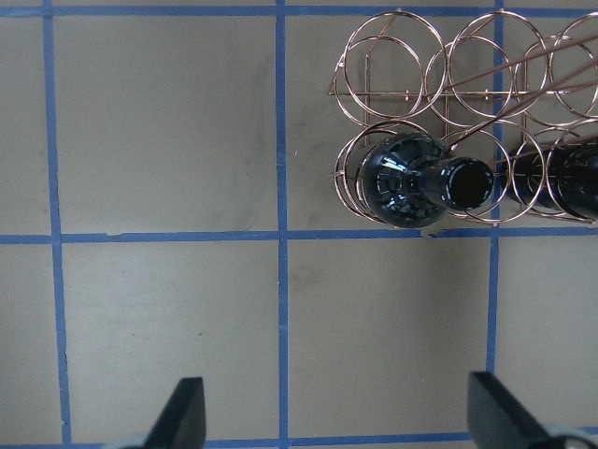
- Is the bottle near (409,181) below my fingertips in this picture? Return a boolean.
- False.
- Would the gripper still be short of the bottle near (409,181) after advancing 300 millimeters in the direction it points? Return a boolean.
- false
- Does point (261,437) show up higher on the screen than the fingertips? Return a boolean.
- False.
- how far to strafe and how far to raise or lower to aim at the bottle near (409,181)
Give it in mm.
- Correction is 60 millimeters right and 75 millimeters up.
